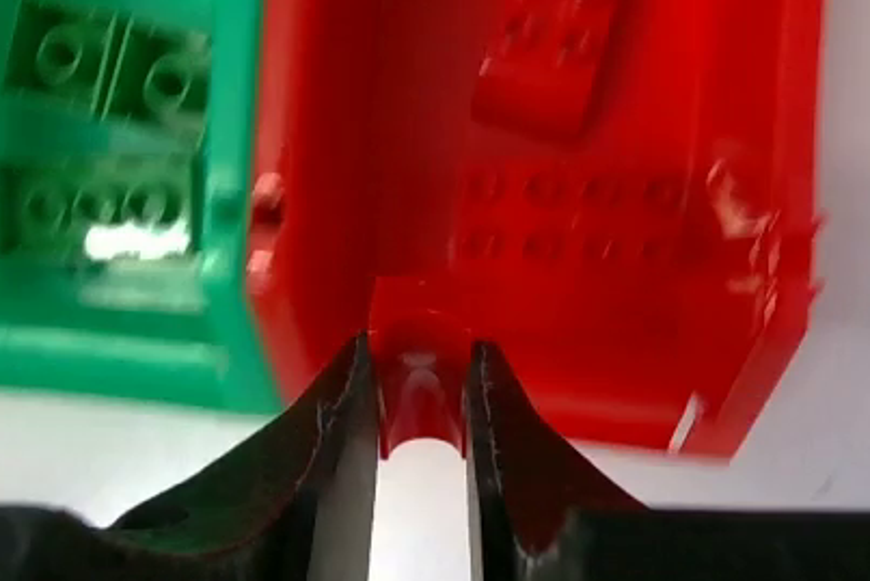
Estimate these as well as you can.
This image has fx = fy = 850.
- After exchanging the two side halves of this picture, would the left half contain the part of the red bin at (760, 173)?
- yes
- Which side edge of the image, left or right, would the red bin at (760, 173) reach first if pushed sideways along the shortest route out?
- right
